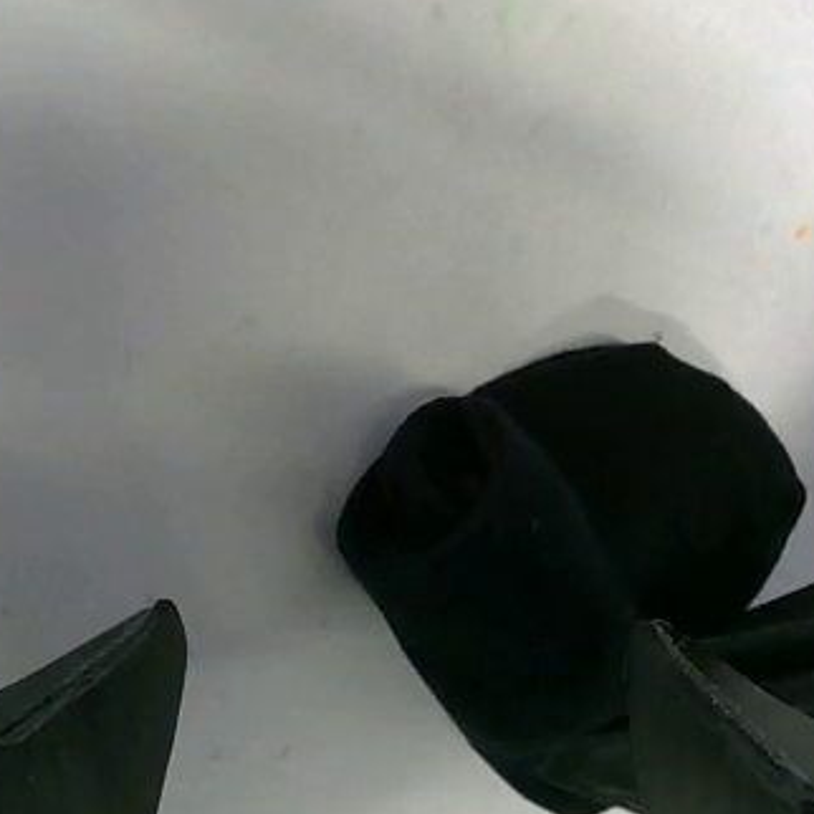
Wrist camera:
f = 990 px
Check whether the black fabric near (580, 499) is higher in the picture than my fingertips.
Yes.
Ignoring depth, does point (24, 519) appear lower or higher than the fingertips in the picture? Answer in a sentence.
Point (24, 519) is higher in the picture.
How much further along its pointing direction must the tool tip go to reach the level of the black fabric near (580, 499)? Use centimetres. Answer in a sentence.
In the pointing direction, the distance still to close between the jaws and the black fabric near (580, 499) is 3.7 cm.
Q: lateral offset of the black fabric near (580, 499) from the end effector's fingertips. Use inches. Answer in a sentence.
For the fingers to line up with the black fabric near (580, 499), the hand should shift 1.2 in right.
